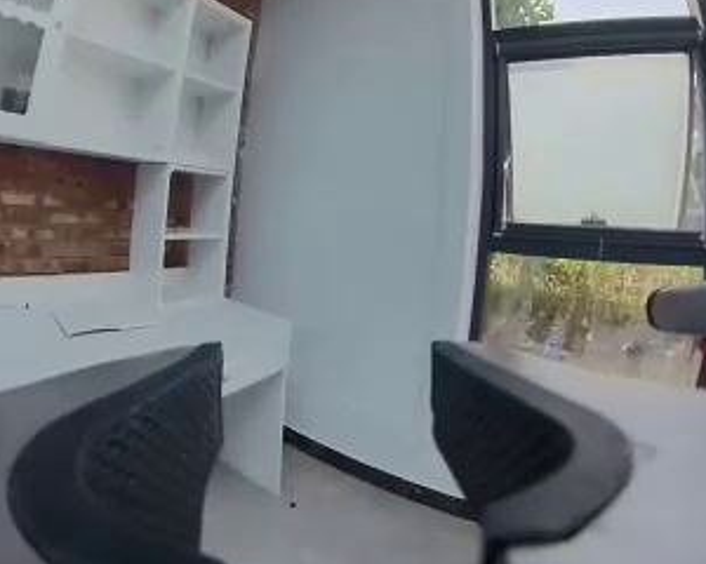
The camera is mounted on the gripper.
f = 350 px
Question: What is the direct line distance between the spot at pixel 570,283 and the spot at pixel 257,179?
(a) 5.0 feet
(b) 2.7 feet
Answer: (a)

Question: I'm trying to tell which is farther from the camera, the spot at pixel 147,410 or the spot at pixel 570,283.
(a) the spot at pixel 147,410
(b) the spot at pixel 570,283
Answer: (b)

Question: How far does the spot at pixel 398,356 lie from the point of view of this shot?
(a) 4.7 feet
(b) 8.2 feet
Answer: (a)

